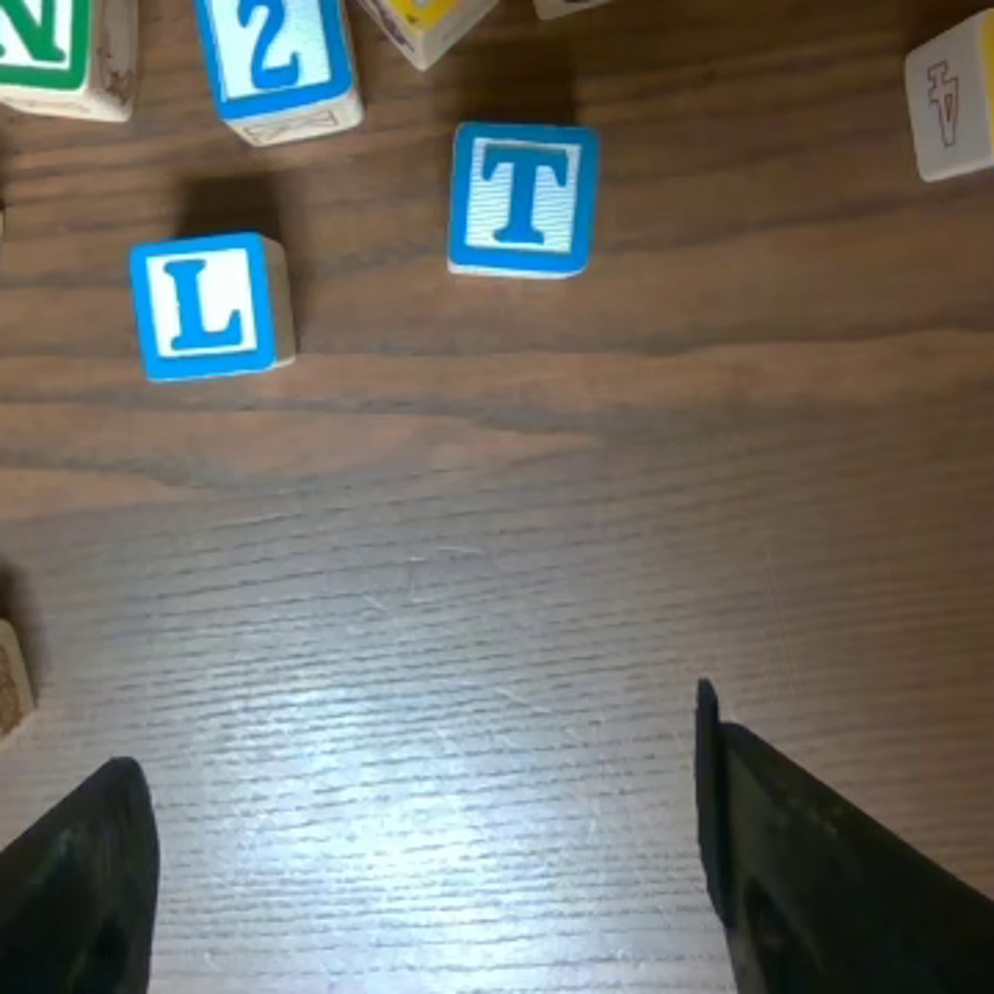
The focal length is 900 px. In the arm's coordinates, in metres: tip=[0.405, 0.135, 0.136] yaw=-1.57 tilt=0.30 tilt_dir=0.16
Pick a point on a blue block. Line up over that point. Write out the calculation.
Blue block: at (205, 280)
Spot straight below the gripper: (432, 550)
Offset right in the image ≈ -0.049 m
Offset up in the image ≈ 0.067 m
Image right, in the arm's axes = (cos(yaw), sin(yaw)) = (cos(-1.57), sin(-1.57)) = (0.001, -1.000)
Image up, in the arm's axes = (-sin(yaw), cos(yaw)) = (1.000, 0.001)
Move = offset right × image right + offset up × image up = -0.049 × (0.001, -1.000) + 0.067 × (1.000, 0.001) = (0.067, 0.049) m
New position = tip + move = (0.405, 0.135) + (0.067, 0.049) = (0.472, 0.184) m
Length of the move = √(0.067² + 0.049²) = 0.083 m
Lined up to begin with (within 0.02 m)? 0.083 ≥ 0.02, so no
